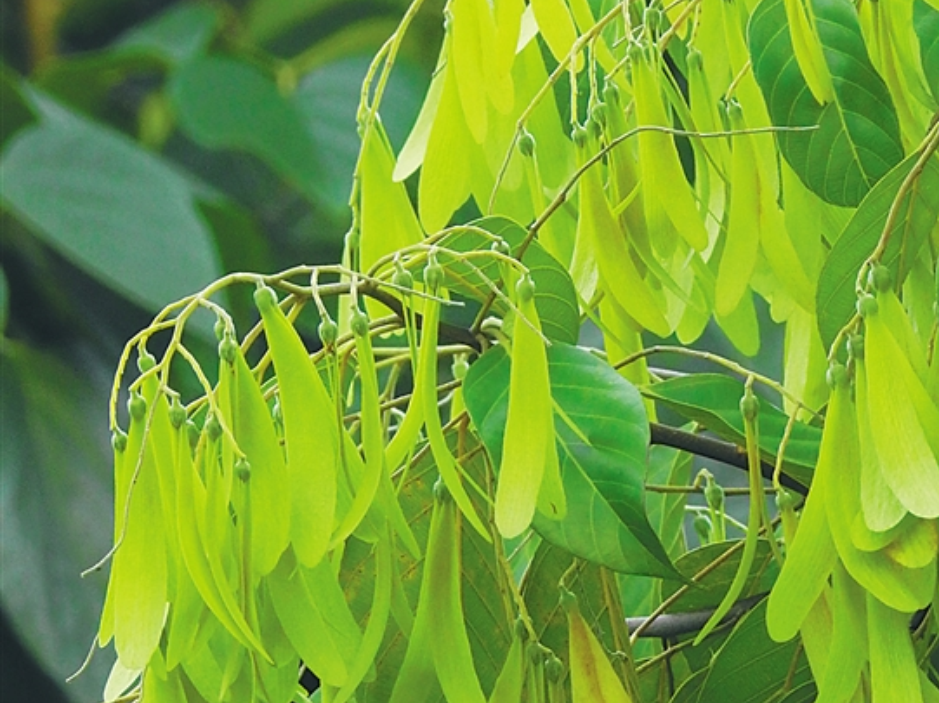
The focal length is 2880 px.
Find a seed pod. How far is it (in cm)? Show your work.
Pixel: (302, 434)
Endpoints: (269, 289), (323, 554)
Apparent span = sqrt((323 - 269)**2 + (554 - 289)**2) = 270 px
True span ~ 6.4 cm
Depth = focal length * true span / apparent span = 2880 * 6.4 / 270 = 68.3 cm
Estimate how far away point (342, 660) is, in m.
0.68
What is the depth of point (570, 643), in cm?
72.4
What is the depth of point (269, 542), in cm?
67.4
